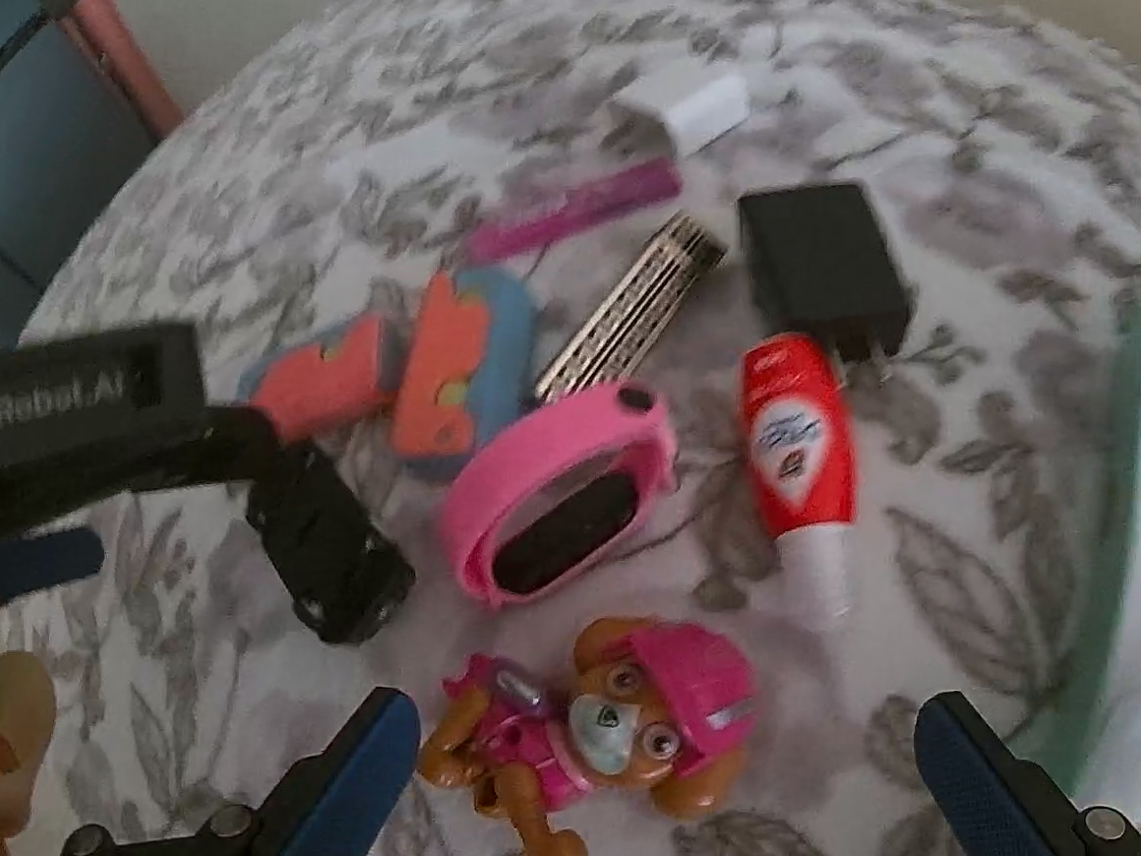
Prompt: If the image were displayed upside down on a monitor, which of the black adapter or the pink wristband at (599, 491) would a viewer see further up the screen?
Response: The pink wristband

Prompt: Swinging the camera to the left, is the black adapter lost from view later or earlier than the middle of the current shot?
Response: Earlier

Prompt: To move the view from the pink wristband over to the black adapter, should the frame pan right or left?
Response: Right

